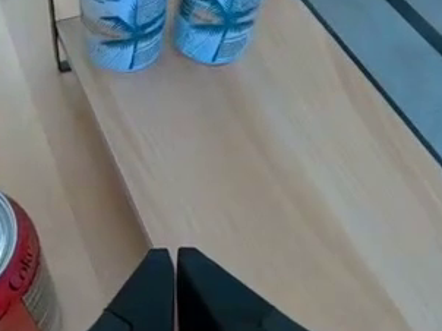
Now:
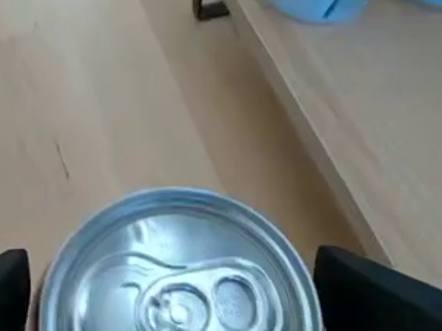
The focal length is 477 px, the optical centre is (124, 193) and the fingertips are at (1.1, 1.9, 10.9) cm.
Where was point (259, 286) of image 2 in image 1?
out of view
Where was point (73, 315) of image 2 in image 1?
out of view
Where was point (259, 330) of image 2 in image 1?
out of view
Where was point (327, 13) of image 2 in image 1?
[130, 67]
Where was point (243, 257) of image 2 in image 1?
out of view
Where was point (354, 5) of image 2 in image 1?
[146, 60]
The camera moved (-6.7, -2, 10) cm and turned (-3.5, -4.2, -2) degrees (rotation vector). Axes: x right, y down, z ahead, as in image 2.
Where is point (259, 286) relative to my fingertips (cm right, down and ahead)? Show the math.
Same point in image 1: out of view, so can't triangulate
Estimated depth ≈ 9.5 cm
Right of the camera = (x - centre x) · depth / focal length = (259 - 124) · 9.5 / 477 = 2.7 cm
Down from the camera = (y - centre y) · depth / focal length = (286 - 193) · 9.5 / 477 = 1.9 cm
Offset = (right, down, depth) - fingertips = (2.7, 1.9, 9.5) - (1.1, 1.9, 10.9) = (1.6, 0.0, -1.4) cm
Is that point where the fingertips would close? yes
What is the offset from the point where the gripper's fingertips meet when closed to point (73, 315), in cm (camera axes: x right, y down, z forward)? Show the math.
Same point in image 1: out of view, so can't triangulate
Estimated depth ≈ 9.3 cm
Right of the camera = (x - centre x) · depth / focal length = (73 - 124) · 9.3 / 477 = -1.0 cm
Down from the camera = (y - centre y) · depth / focal length = (315 - 193) · 9.3 / 477 = 2.4 cm
Offset = (right, down, depth) - fingertips = (-1.0, 2.4, 9.3) - (1.1, 1.9, 10.9) = (-2.1, 0.5, -1.6) cm
Is that point where the fingertips would close? maybe
